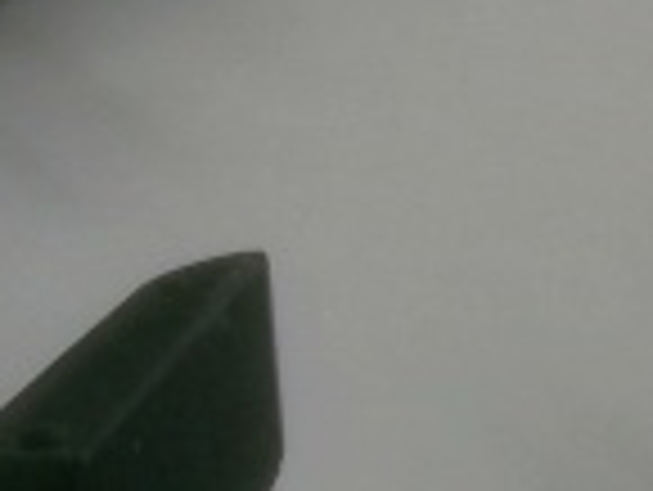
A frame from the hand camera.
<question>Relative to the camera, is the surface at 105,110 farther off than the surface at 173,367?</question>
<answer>yes</answer>
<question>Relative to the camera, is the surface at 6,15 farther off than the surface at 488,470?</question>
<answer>yes</answer>
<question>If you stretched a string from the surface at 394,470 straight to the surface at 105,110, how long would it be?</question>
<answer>~0.180 meters</answer>
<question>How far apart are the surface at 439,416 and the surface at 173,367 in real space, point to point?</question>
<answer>~0.146 meters</answer>
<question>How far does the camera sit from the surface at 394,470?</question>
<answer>~0.215 meters</answer>
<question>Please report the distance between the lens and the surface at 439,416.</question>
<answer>~0.221 meters</answer>
